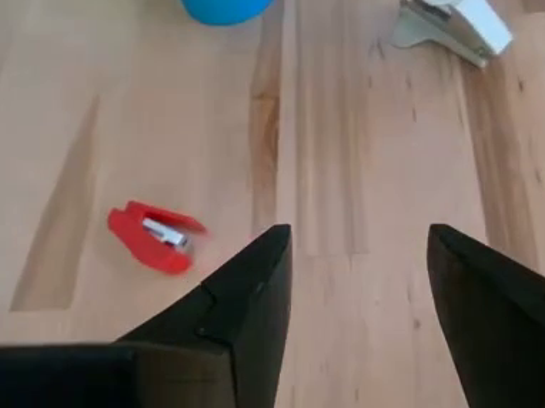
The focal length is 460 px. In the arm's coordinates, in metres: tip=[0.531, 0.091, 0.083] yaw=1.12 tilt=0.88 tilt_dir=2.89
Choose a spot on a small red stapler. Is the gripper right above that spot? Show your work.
Small red stapler: pixel (154, 233)
Spot straight below the gripper: (400, 310)
Gap right in the picture ≈ -0.099 m
Gap up in the picture ≈ 0.031 m
Picture right, in the arm's axes = (cos(yaw), sin(yaw)) = (cos(1.12), sin(1.12)) = (0.436, 0.900)
Picture up, in the arm's axes = (-sin(yaw), cos(yaw)) = (-0.900, 0.436)
Move = gap right * picture right + gap up * picture up = -0.099 * (0.436, 0.900) + 0.031 * (-0.900, 0.436) = (-0.071, -0.076) m
New position = tip + move = (0.531, 0.091) + (-0.071, -0.076) = (0.460, 0.015) m
Length of the move = sqrt((-0.071)^2 + (-0.076)^2) = 0.104 m
Lined up (within 0.02 m)? 0.104 >= 0.02, so no
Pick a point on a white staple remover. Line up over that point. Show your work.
White staple remover: pixel (457, 7)
Spot straight below the gripper: (400, 310)
Gap right in the picture ≈ 0.035 m
Gap up in the picture ≈ 0.114 m
Picture right, in the arm's axes = (cos(yaw), sin(yaw)) = (cos(1.12), sin(1.12)) = (0.436, 0.900)
Picture up, in the arm's axes = (-sin(yaw), cos(yaw)) = (-0.900, 0.436)
Move = gap right * picture right + gap up * picture up = 0.035 * (0.436, 0.900) + 0.114 * (-0.900, 0.436) = (-0.087, 0.081) m
New position = tip + move = (0.531, 0.091) + (-0.087, 0.081) = (0.444, 0.172) m
Length of the move = sqrt((-0.087)^2 + 0.081^2) = 0.119 m
Lined up to begin with (within 0.02 m)? 0.119 >= 0.02, so no
